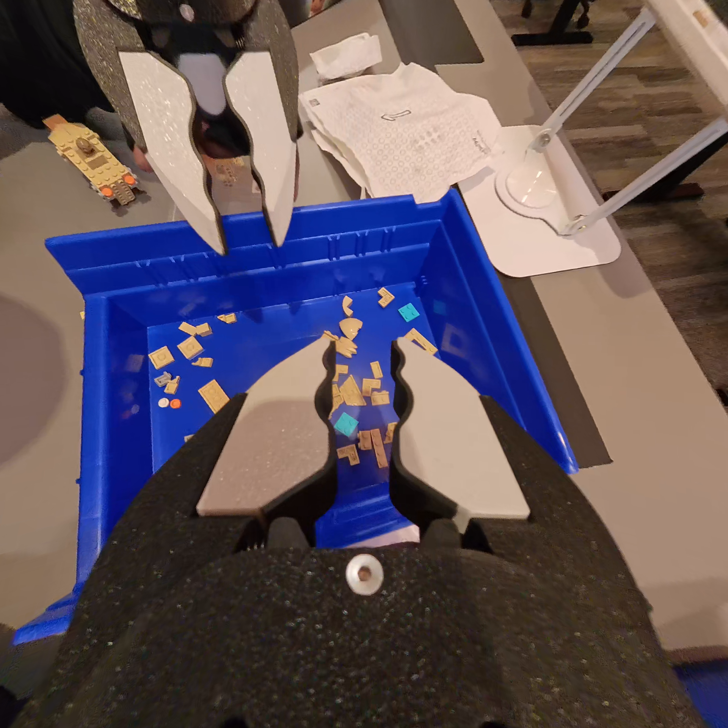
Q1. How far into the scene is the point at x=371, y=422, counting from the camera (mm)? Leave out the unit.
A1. 270

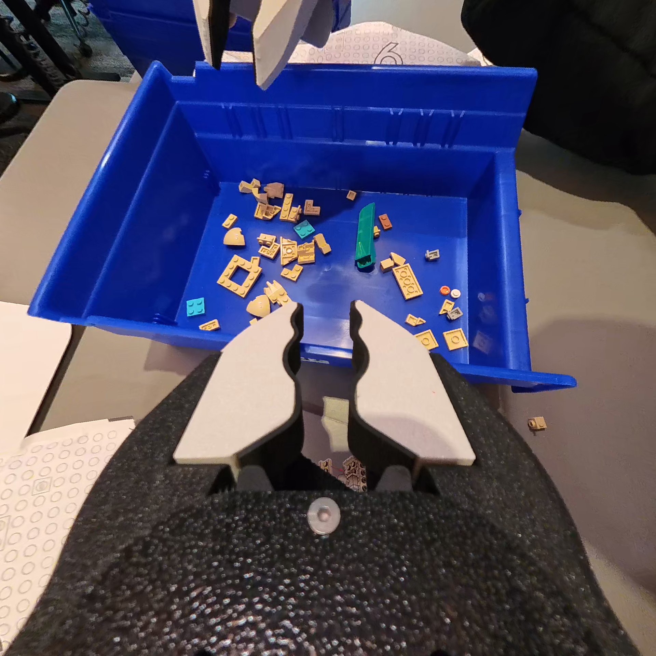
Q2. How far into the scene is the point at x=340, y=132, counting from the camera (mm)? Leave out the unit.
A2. 236

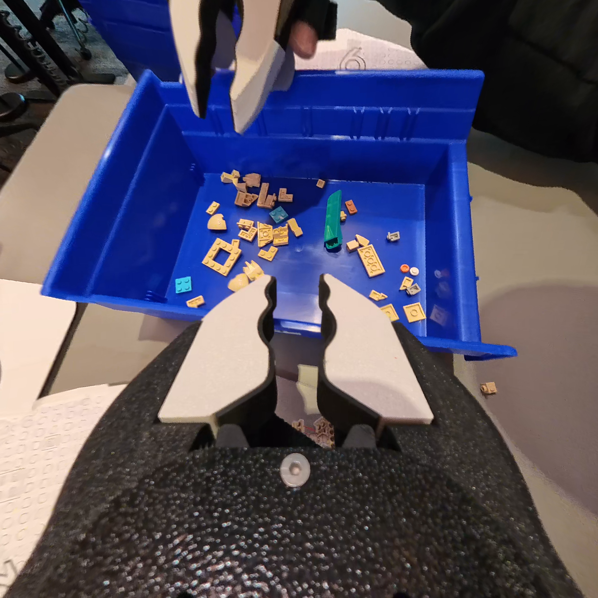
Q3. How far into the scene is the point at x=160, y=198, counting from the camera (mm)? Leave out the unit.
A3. 244

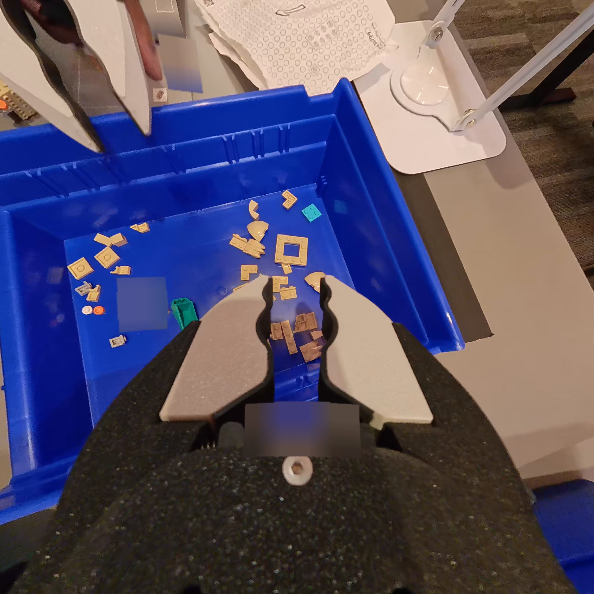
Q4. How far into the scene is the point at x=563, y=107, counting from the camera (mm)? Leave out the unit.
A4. 1506

